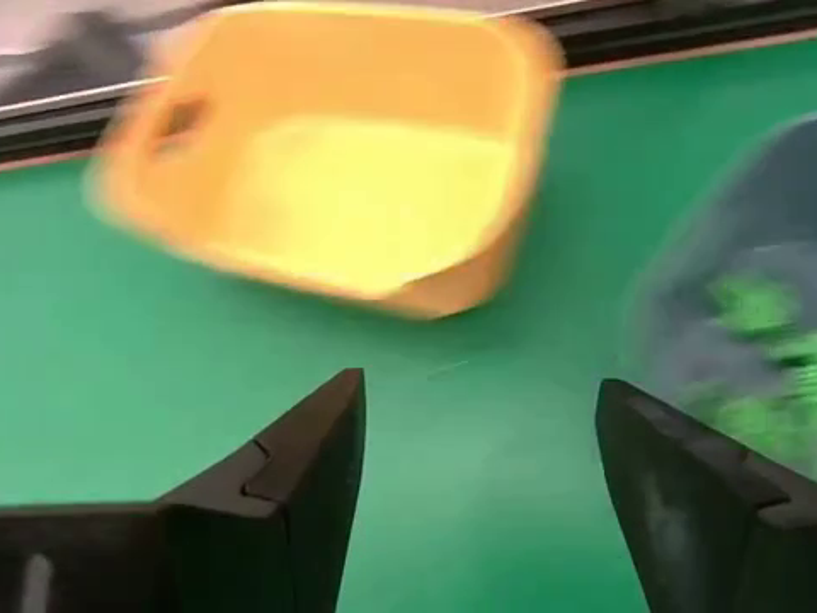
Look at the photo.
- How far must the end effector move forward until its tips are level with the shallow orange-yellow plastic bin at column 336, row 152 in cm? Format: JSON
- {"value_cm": 17.0}
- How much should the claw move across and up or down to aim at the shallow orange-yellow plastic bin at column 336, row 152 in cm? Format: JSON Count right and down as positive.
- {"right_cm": -5.5, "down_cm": -3.3}
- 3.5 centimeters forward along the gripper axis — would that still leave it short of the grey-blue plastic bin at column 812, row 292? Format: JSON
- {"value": true}
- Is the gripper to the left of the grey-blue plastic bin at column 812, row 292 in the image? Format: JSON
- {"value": true}
